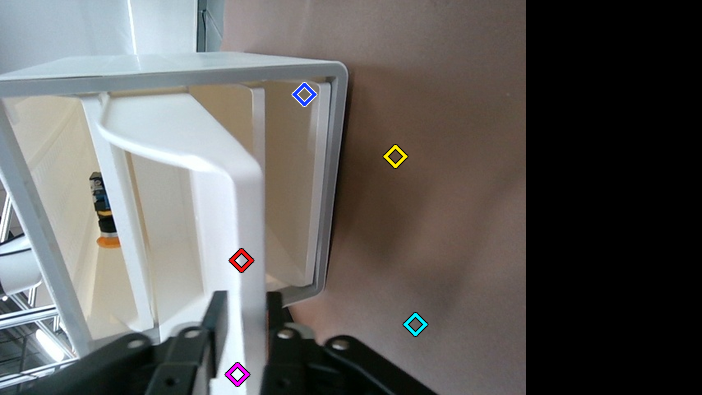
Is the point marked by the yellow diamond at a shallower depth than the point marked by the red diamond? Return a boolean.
False

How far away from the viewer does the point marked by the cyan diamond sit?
0.271 m or so.

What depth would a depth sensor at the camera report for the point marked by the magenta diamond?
About 0.163 m from the camera.

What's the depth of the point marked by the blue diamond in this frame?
0.327 m.

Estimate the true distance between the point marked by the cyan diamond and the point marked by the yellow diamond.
~0.144 m

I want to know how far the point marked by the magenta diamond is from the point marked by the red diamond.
~0.068 m

